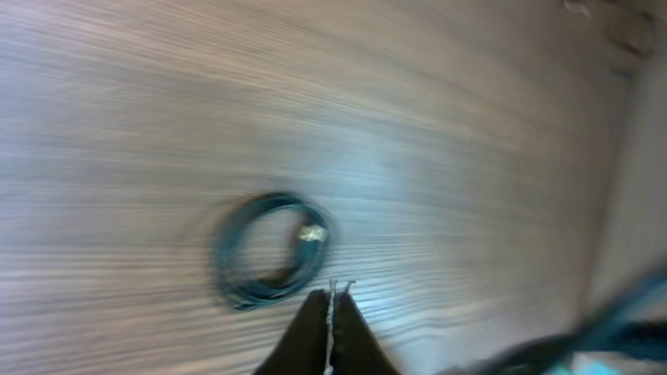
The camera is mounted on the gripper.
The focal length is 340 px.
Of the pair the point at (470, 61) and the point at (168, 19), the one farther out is the point at (470, 61).
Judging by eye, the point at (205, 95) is 240 millimetres from the camera.
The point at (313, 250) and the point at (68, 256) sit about 181 millimetres from each other.
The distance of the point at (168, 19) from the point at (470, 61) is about 321 millimetres.
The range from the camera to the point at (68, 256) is 212 millimetres.
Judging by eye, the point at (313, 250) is 313 millimetres from the camera.
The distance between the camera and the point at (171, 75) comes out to 226 millimetres.
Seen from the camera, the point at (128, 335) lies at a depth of 239 millimetres.
